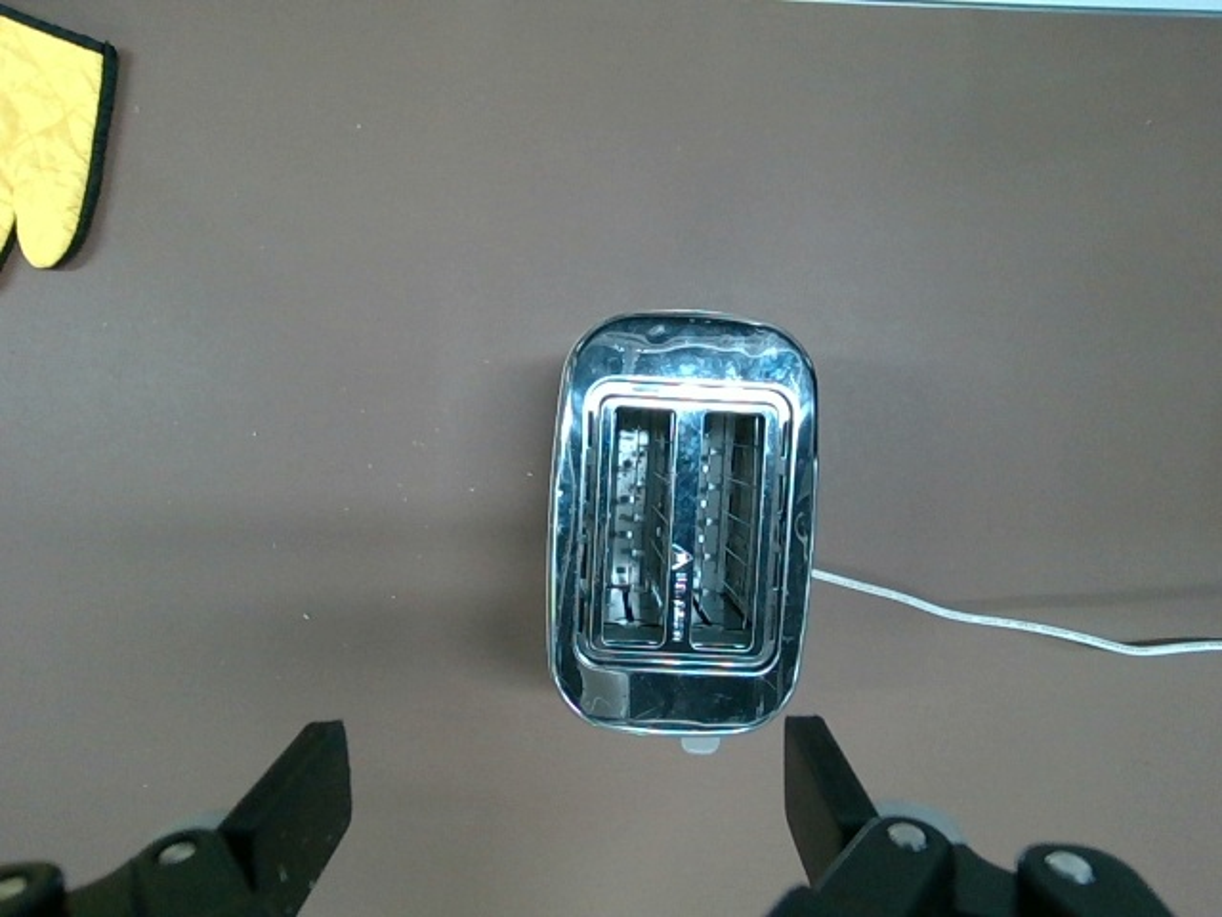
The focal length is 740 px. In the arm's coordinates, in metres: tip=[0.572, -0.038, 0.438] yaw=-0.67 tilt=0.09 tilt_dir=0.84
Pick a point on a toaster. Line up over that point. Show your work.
Toaster: pixel (684, 528)
Spot straight below the gripper: (590, 552)
Error right in the image ≈ 0.055 m
Error up in the image ≈ 0.013 m
Image right, in the arm's axes = (cos(yaw), sin(yaw)) = (cos(-0.67), sin(-0.67)) = (0.784, -0.621)
Image up, in the arm's axes = (-sin(yaw), cos(yaw)) = (0.621, 0.784)
Move = error right * image right + error up * image up = 0.055 * (0.784, -0.621) + 0.013 * (0.621, 0.784) = (0.051, -0.024) m
Target = tip + move = (0.572, -0.038) + (0.051, -0.024) = (0.623, -0.062) m
Length of the move = sqrt(0.051^2 + (-0.024)^2) = 0.056 m
Lined up already (within 0.02 m)? 0.056 >= 0.02, so no
